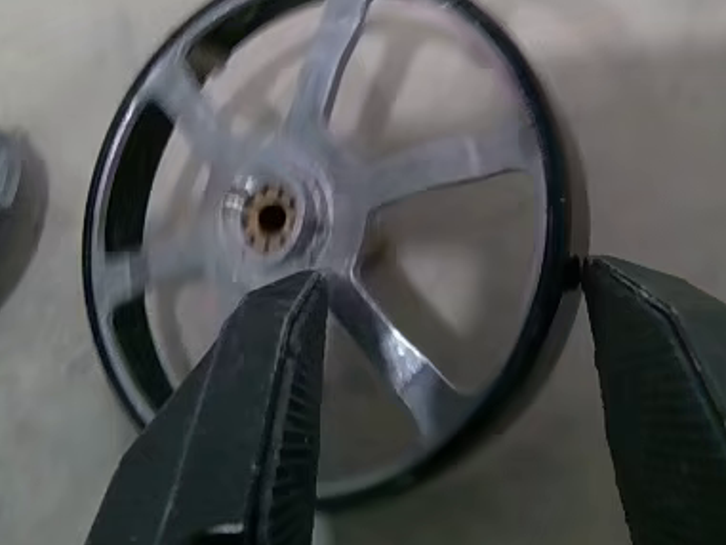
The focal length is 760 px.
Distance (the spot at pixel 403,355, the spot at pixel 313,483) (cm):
3.2
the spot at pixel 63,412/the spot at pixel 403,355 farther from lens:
spot at pixel 63,412
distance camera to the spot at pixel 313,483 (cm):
8.2
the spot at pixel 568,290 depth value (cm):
10.6
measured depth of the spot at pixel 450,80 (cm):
15.2
